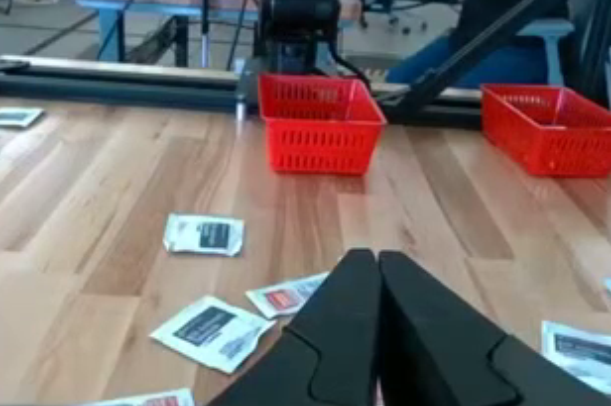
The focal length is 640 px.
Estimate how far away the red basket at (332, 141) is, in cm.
59.0
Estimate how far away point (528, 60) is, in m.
1.002
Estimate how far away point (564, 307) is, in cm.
43.4
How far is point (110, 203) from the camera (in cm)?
53.0
